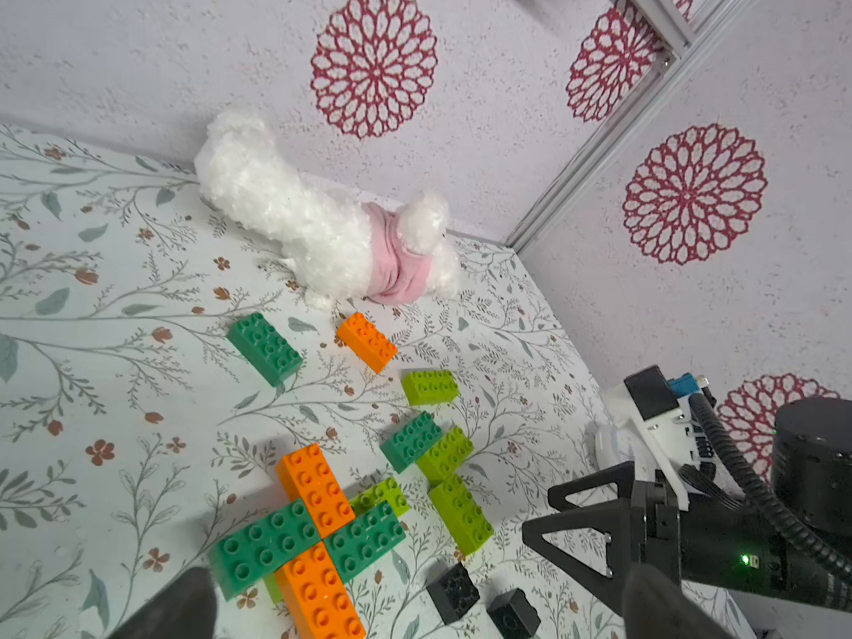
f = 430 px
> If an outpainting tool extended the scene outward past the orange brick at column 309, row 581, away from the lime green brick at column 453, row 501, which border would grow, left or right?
Left.
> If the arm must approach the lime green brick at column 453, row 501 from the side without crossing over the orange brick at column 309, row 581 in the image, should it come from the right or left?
Right.
